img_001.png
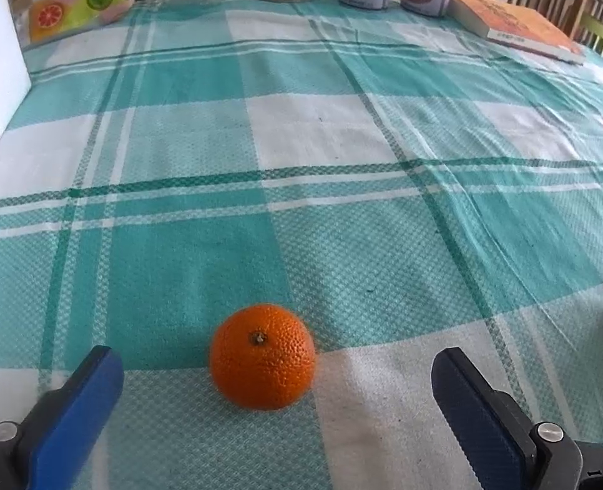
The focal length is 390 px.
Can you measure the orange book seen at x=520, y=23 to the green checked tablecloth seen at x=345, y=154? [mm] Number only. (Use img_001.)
430
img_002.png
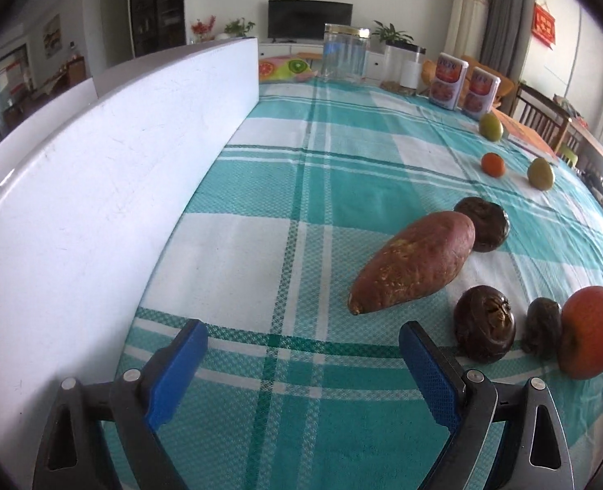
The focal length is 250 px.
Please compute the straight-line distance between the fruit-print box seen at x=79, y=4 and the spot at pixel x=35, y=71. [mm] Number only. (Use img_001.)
108
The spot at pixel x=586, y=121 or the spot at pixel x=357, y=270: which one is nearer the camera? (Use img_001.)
spot at pixel x=357, y=270
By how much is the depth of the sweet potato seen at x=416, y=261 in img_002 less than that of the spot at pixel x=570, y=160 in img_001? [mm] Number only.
132
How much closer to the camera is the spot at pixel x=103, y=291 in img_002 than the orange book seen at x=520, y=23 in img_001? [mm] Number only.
320
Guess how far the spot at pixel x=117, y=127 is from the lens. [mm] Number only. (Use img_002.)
82
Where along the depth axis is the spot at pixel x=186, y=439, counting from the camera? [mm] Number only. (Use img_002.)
80
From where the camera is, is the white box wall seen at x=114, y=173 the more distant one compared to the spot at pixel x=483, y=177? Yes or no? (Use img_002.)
No
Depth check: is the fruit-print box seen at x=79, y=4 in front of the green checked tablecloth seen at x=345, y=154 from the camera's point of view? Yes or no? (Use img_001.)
No
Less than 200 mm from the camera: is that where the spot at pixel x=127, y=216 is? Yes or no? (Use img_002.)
Yes
